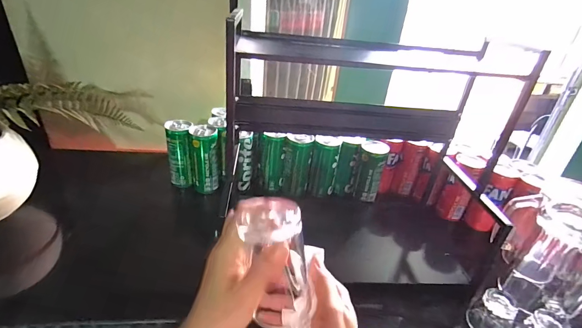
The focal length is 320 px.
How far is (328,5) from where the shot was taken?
2.02 meters

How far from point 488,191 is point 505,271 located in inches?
5.68

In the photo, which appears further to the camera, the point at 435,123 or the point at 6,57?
the point at 6,57

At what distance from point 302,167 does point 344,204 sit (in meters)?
0.13

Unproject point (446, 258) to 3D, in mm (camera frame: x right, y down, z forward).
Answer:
(268, 163, 546)

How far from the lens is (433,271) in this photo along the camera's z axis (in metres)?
0.52

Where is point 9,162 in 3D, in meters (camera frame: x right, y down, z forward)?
(-0.468, -0.002, 0.529)

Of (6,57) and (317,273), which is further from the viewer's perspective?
(6,57)

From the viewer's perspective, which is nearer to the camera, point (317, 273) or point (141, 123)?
point (317, 273)

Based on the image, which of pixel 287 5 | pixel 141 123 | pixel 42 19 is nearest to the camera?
pixel 42 19

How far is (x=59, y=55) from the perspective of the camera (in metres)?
0.72

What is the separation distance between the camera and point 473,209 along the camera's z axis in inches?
25.44

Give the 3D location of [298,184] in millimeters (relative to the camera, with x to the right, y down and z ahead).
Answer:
(15, 42, 664)

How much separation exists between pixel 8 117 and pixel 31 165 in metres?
0.12

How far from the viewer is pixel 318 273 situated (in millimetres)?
322

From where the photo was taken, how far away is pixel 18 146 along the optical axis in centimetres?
53.6

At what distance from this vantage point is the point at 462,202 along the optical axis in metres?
0.63

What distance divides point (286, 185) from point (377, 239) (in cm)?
21.6

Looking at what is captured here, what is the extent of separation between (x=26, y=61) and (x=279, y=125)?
2.101 feet

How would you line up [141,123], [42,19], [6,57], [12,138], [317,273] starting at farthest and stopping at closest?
[6,57]
[141,123]
[42,19]
[12,138]
[317,273]

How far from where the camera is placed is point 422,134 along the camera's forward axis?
0.59 metres

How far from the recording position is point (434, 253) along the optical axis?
56.3 cm

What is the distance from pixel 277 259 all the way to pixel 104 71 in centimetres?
73.5
